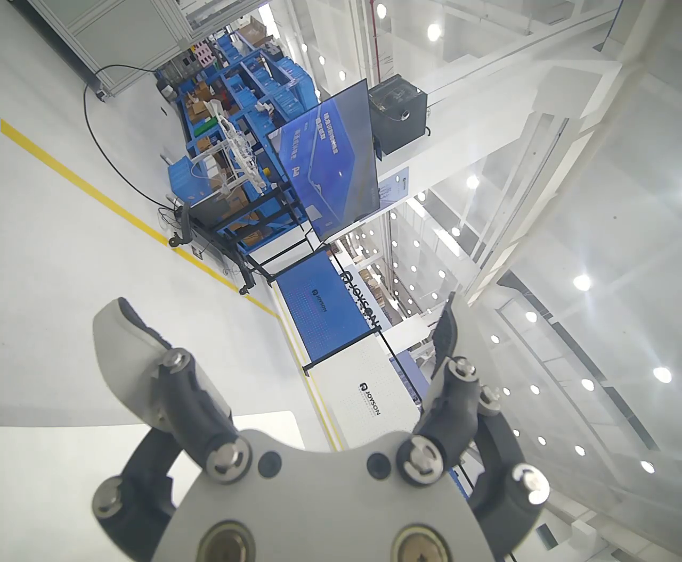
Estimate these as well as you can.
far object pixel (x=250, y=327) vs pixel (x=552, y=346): pixel (x=552, y=346)
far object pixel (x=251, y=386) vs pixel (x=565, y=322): pixel (x=565, y=322)
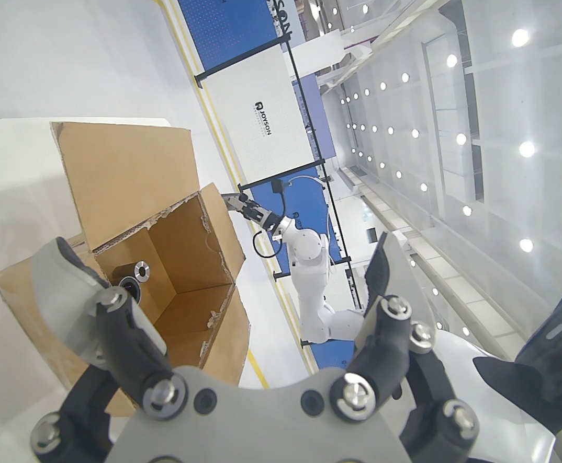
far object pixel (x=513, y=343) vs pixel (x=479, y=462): pixel (x=513, y=343)
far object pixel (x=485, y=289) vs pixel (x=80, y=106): pixel (x=485, y=289)
